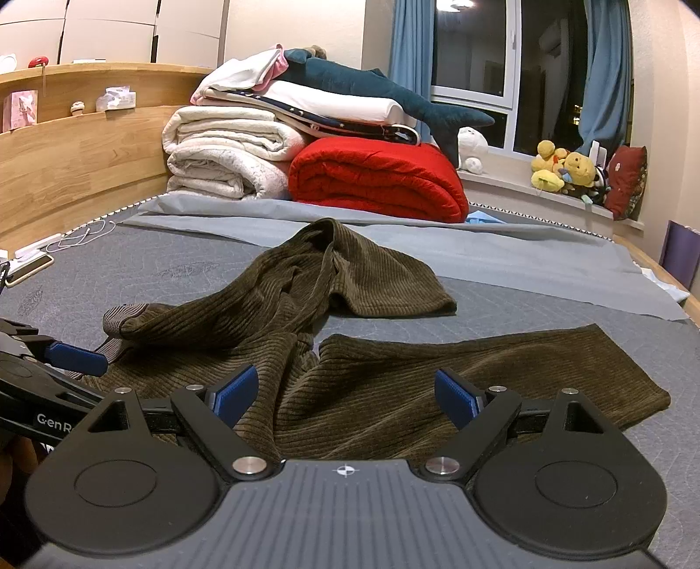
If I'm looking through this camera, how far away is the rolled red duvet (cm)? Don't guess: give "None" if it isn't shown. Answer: 92 centimeters, roughly.
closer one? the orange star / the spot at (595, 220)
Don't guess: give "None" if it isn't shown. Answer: None
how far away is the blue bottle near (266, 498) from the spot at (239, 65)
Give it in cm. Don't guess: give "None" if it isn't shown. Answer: None
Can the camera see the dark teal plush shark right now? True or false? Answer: true
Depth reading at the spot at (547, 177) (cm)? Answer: The spot at (547, 177) sits about 121 centimeters away.
